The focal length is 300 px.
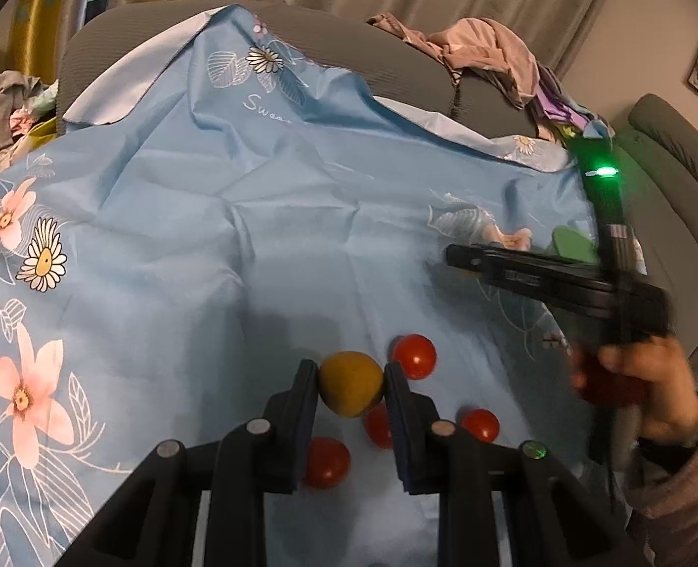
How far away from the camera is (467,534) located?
1.60 inches

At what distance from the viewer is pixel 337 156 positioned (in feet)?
1.230

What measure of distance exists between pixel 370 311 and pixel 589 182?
17.8cm

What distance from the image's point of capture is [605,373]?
133 mm

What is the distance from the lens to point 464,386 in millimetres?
212

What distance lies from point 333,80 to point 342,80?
0.64 inches

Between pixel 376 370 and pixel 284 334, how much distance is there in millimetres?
100

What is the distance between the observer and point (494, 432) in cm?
17.0

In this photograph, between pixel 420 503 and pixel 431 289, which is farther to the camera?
pixel 431 289

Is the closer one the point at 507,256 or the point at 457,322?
the point at 507,256

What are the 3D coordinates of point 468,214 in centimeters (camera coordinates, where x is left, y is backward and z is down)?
(-13.8, -32.7, -8.1)

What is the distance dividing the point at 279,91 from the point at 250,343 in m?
0.412

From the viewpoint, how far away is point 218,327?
159 mm

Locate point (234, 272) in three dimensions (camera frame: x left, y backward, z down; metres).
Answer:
(0.070, -0.177, -0.007)

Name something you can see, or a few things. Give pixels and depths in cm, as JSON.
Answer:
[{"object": "small round yellow-orange fruit", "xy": [350, 384], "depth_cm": 10.5}, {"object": "light blue flower-print cloth", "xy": [255, 218], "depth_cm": 22.8}, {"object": "green bowl", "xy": [574, 245], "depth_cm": 33.2}]

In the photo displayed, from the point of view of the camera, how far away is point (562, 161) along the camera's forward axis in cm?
57.5

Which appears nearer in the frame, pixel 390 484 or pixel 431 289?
pixel 390 484

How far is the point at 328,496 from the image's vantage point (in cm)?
13.6
